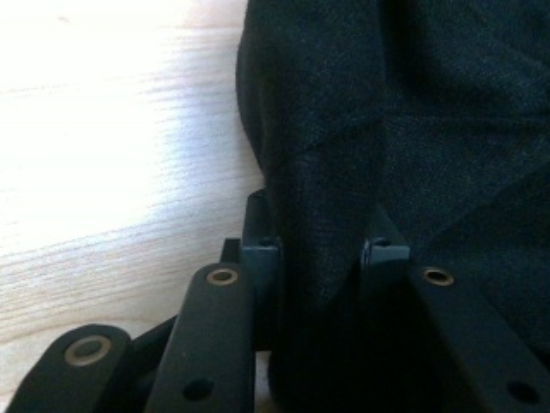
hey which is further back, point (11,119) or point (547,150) point (547,150)
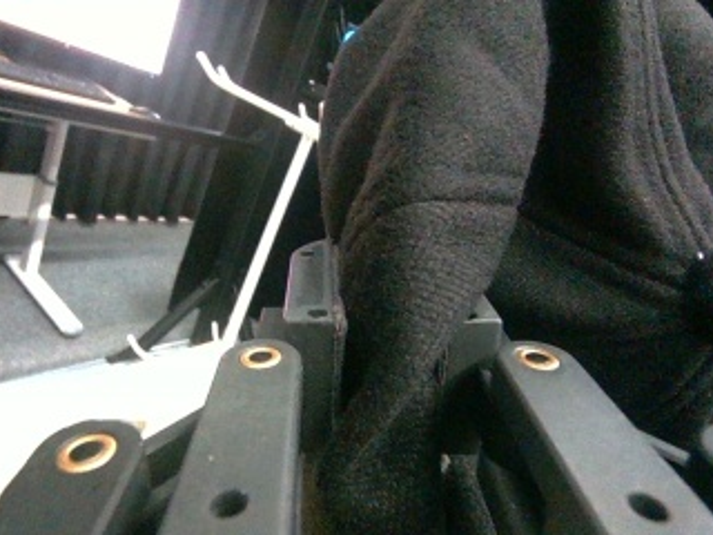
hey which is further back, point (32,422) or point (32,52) point (32,52)
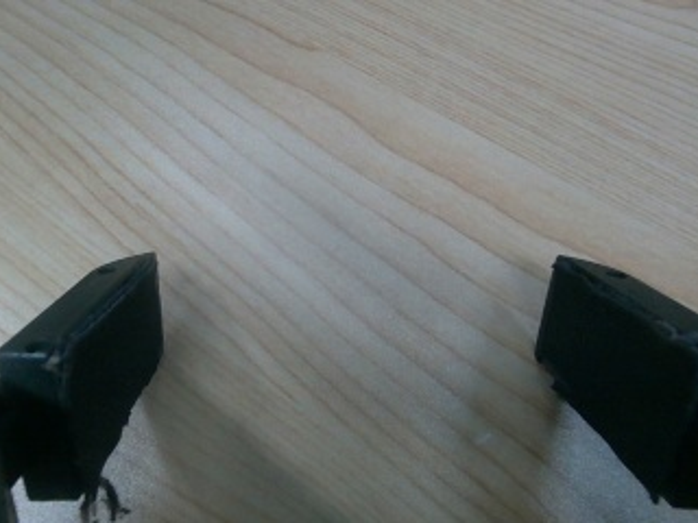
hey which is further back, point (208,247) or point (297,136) point (297,136)
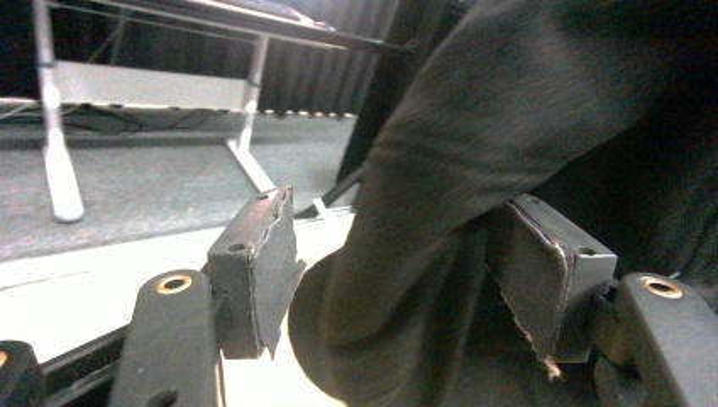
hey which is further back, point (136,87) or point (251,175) point (251,175)
